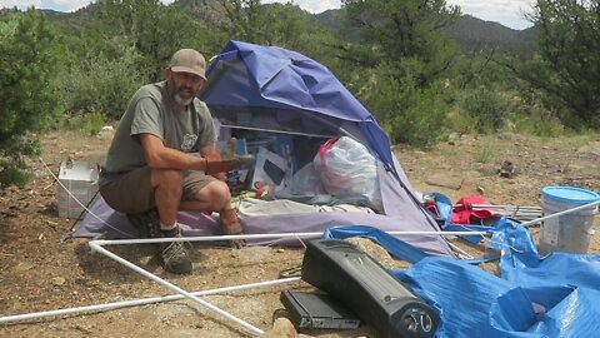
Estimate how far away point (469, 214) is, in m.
4.020
